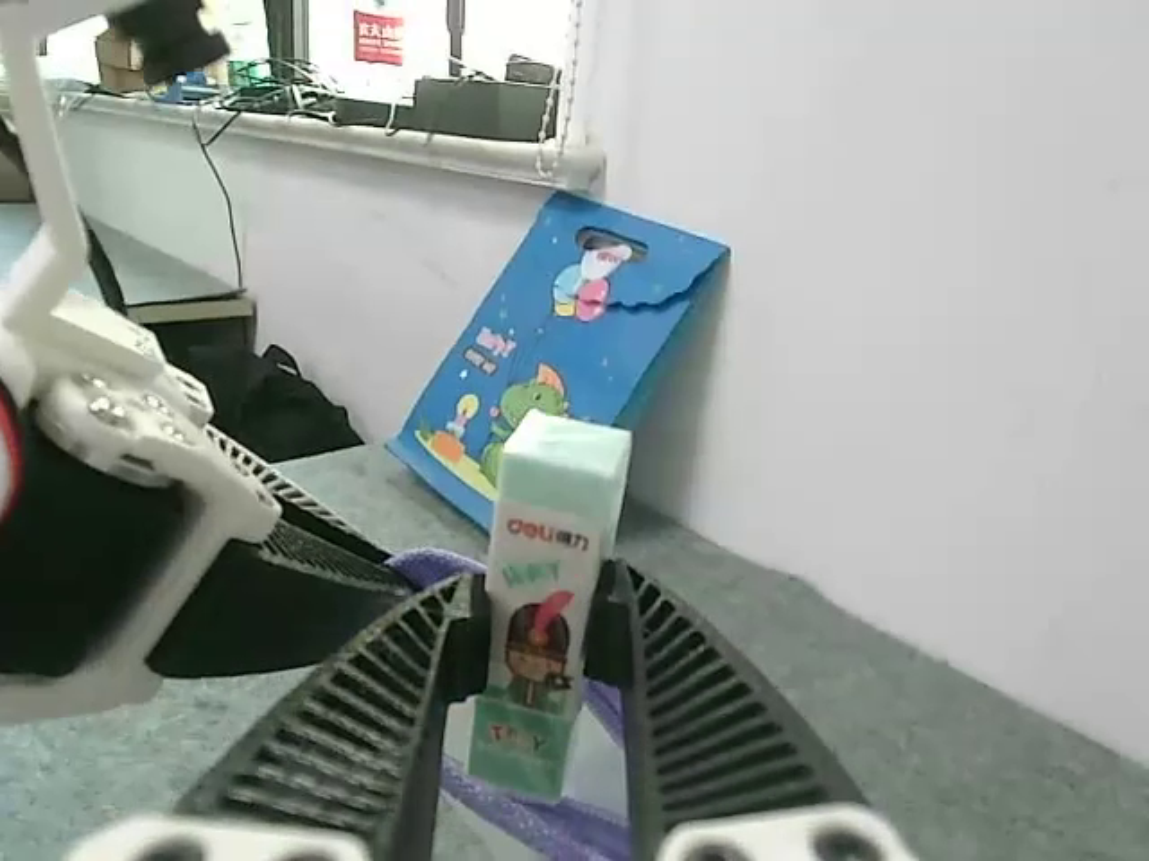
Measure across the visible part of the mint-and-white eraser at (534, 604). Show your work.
True span ≈ 1.5 cm
Edge pixels: (488, 596), (587, 615)
Span in pixels = √((587 − 488)² + (615 − 596)²) = 101 px
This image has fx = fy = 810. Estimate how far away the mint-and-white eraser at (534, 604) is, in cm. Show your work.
Depth = focal length × true span / span in pixels = 810 × 1.5 / 101 = 12.0 cm
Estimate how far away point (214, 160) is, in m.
1.122
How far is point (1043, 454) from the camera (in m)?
0.431
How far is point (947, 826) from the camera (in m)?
0.369
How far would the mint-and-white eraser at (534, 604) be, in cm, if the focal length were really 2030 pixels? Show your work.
Depth = focal length × true span / span in pixels = 2030 × 1.5 / 101 = 30.1 cm
